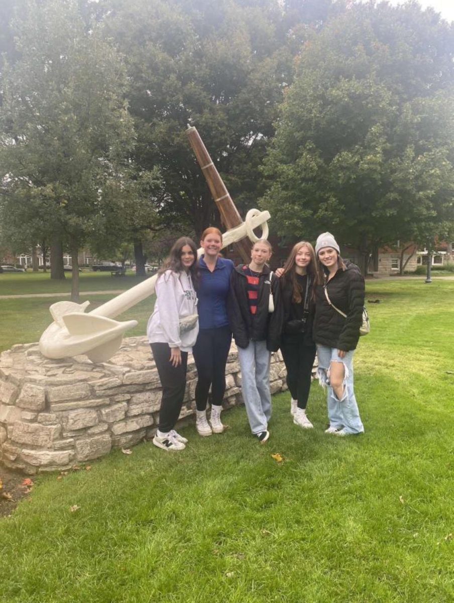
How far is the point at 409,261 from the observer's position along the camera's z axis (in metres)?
40.2

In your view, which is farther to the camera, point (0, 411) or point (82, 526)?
point (0, 411)

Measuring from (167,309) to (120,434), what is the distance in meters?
1.35

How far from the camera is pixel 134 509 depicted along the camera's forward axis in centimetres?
305

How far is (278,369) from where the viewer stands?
231 inches

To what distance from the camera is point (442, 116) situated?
1493 cm

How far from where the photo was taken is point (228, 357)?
522 cm

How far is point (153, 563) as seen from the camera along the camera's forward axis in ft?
8.32

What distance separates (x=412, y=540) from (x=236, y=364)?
111 inches

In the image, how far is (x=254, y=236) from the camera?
5871 millimetres

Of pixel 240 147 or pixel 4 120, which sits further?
pixel 240 147

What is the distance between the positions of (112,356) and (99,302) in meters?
11.4

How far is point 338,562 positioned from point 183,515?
42.7 inches

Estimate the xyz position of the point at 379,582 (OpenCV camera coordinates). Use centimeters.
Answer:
(86, 158, 237)

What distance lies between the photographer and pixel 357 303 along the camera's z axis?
3770mm

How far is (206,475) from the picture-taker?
352cm

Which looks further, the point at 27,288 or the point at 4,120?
the point at 27,288

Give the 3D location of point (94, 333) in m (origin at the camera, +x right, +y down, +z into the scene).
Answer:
(-1.35, 0.33, 4.29)

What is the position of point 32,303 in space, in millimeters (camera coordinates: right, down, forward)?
(-7036, 64, 15195)

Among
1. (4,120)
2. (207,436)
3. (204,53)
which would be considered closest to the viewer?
(207,436)

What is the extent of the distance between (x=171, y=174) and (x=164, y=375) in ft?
63.2

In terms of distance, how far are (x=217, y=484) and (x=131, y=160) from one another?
1830cm

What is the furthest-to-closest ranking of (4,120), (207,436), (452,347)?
(4,120), (452,347), (207,436)
